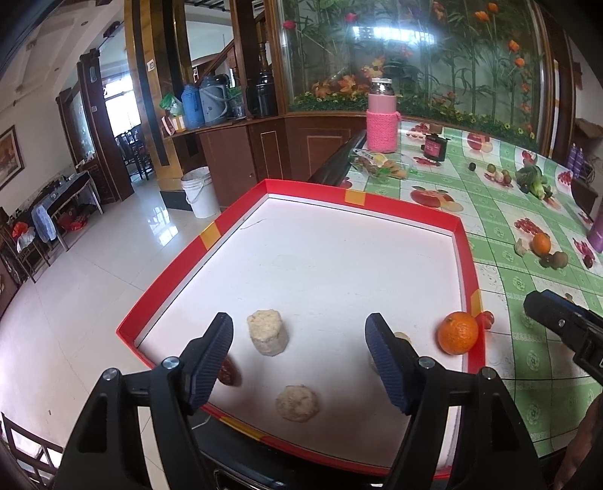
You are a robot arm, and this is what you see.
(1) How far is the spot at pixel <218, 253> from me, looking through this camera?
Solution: 0.24 m
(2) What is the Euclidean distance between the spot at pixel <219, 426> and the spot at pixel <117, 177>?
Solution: 3.74 m
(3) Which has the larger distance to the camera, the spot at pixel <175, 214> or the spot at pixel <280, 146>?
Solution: the spot at pixel <175, 214>
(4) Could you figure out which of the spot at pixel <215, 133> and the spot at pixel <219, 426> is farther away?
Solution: the spot at pixel <215, 133>
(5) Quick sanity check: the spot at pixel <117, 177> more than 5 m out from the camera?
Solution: no
